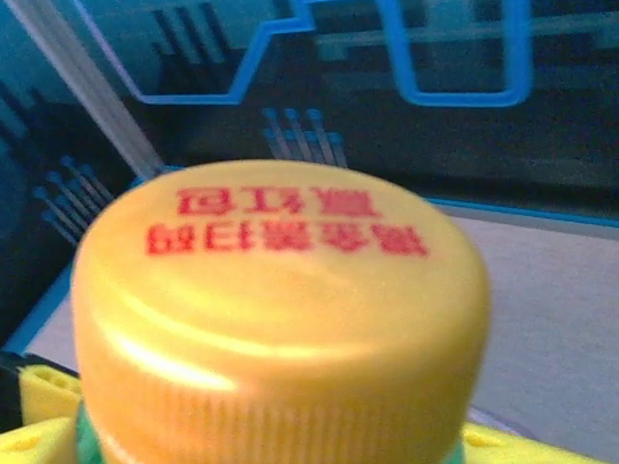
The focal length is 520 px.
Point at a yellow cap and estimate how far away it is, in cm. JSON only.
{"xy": [282, 317], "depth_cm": 5.1}
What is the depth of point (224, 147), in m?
0.863
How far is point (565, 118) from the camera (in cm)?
51.1
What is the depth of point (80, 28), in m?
0.808
